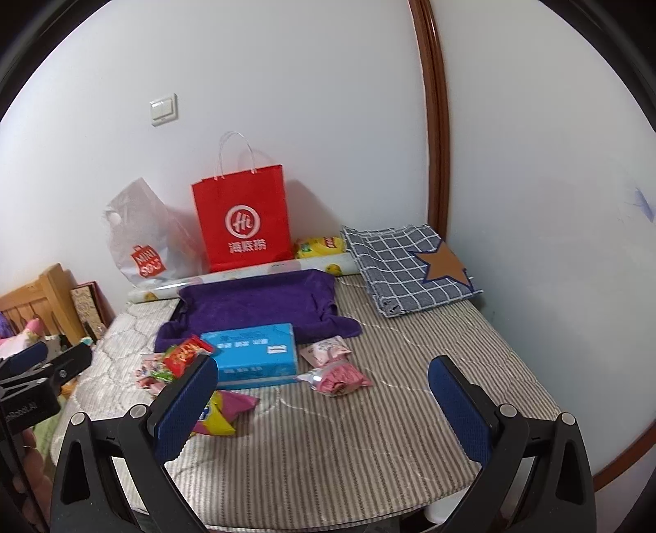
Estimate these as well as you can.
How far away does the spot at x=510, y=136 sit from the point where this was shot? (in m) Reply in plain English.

The spot at x=510, y=136 appears at a camera distance of 0.364 m.

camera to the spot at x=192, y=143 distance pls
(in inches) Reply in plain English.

Looking through the camera, the spot at x=192, y=143 is about 22.2 in away.

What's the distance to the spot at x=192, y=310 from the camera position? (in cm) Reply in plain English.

The z-distance from the camera to the spot at x=192, y=310 is 53.2 cm.

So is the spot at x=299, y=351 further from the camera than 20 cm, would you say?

yes

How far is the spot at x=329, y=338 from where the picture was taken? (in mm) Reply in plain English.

Along the camera's viewing axis, the spot at x=329, y=338 is 434 mm out.

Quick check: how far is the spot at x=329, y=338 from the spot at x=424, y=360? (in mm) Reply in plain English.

Measured point to point, the spot at x=329, y=338 and the spot at x=424, y=360 are 168 mm apart.

